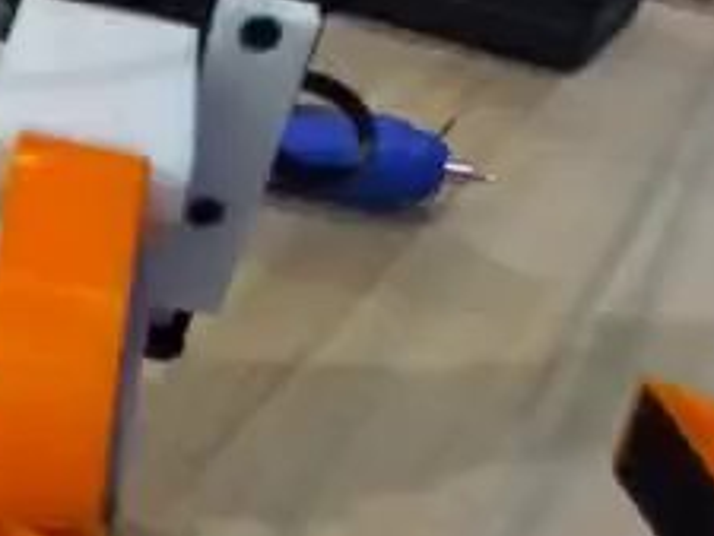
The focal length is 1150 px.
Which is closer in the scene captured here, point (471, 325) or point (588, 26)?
point (471, 325)

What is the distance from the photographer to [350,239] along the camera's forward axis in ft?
1.93

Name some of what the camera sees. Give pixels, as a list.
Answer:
- blue screwdriver (366, 153)

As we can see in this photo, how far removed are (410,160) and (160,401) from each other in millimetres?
204

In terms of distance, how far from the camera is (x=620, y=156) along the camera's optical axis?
71.9 centimetres

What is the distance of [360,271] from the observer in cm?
56.3

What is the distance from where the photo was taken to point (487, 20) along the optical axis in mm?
823

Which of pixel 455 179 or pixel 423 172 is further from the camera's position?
pixel 455 179

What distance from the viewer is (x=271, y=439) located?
44.5 centimetres

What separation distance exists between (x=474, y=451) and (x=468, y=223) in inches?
7.25

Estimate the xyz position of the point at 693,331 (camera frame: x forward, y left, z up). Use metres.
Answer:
(0.567, -0.147, -0.030)

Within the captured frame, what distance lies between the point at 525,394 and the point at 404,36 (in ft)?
1.33

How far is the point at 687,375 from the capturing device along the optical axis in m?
0.53

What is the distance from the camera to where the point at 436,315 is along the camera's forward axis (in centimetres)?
54.1

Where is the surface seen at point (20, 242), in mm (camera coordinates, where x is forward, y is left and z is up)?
(147, 44, 4)

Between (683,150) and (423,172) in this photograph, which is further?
(683,150)

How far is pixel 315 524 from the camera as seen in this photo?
410 millimetres

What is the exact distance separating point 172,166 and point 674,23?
837mm
